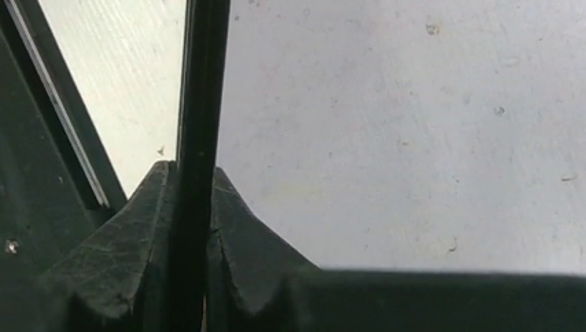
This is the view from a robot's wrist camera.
Question: What's the z-distance of pixel column 247, row 169 from the camera?
Answer: 31.2 centimetres

Question: Please report the distance between the lens and pixel column 104, row 129.
Answer: 33.4 centimetres

Question: What's the camera depth reading for pixel column 308, row 251?
Answer: 31.9 centimetres

Question: depth from camera for pixel column 40, row 168
Answer: 36.0 centimetres

Question: How do pixel column 357, row 113 and pixel column 102, row 151 compare, which is closer to the camera?
Answer: pixel column 357, row 113

Question: How far into the scene is pixel column 33, row 253, counting from the camera?
Answer: 39.1 centimetres

